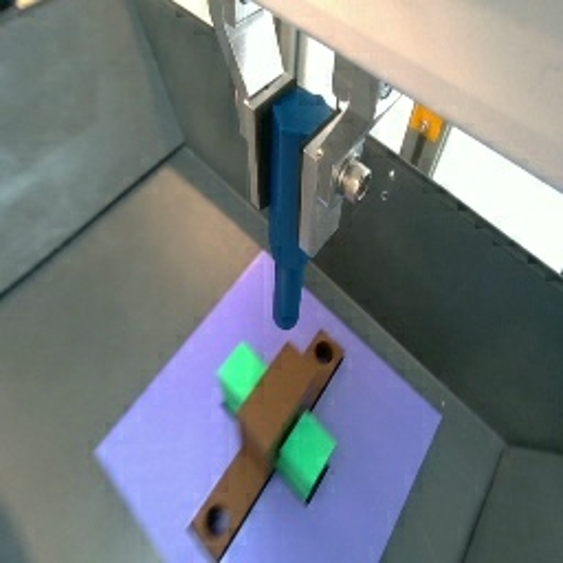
longest side of the green block seen at x=304, y=458 (cm):
5.0
